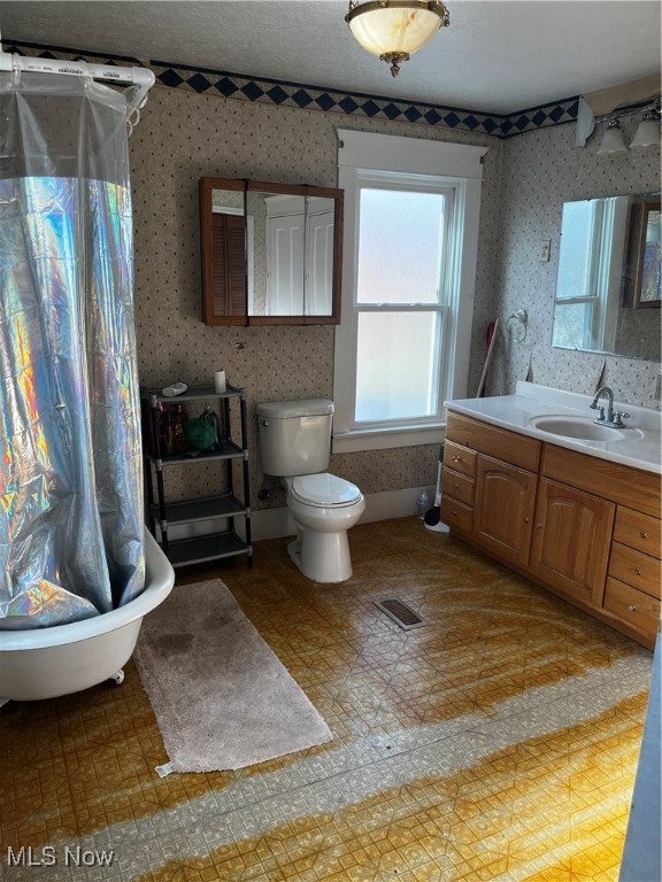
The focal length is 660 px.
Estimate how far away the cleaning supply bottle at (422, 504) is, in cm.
419.7
